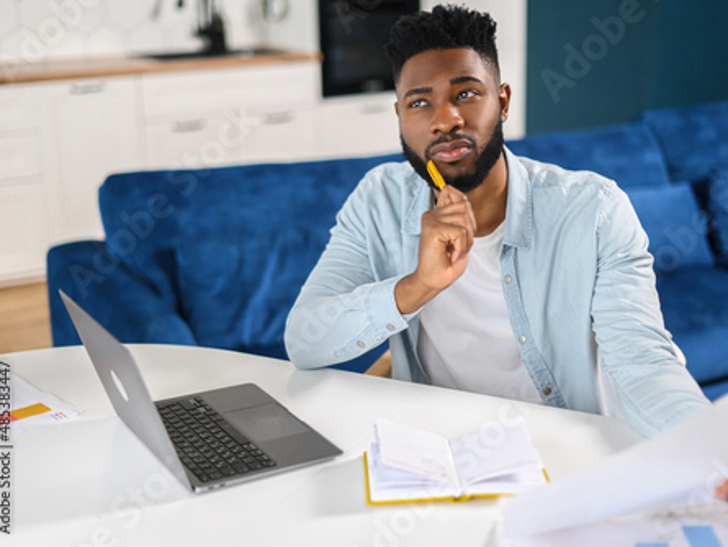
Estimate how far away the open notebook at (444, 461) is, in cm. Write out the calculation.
Edges: (364, 463), (541, 461)
Actual span ≈ 20.4 cm
Span in the image = √((541 - 364)² + (463 - 461)²) = 177 px
Focal length ≈ 970 px
Distance = focal length × actual span / span in the image = 970 × 20.4 / 177 = 111.8 cm
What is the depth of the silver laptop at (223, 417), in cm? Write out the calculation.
Edges: (72, 323), (341, 453)
Actual span ≈ 37.2 cm
Span in the image = √((341 - 72)² + (453 - 323)²) = 299 px
Distance = focal length × actual span / span in the image = 970 × 37.2 / 299 = 120.7 cm
